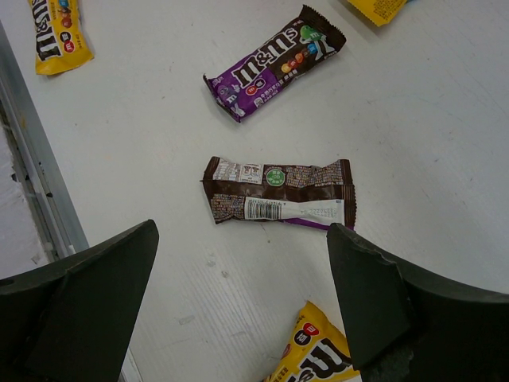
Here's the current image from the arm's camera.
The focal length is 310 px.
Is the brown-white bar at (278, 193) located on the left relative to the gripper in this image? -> No
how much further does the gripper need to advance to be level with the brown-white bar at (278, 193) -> Approximately 3.4 inches
